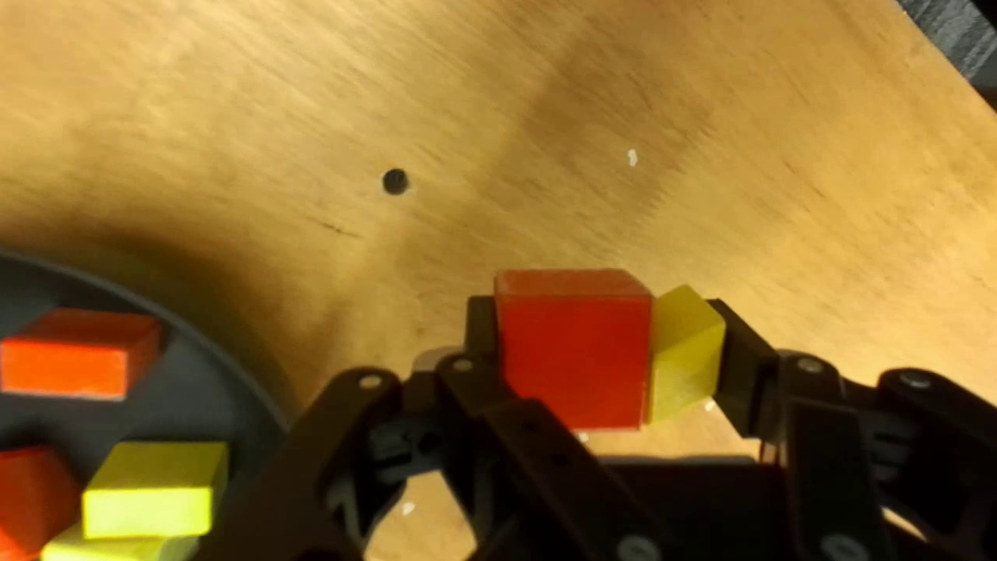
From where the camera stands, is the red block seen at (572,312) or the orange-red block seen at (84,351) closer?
red block

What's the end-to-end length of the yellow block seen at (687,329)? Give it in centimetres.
3.3

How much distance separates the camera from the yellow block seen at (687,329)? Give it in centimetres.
14.7

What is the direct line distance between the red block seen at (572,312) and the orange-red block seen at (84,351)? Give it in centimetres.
14.2

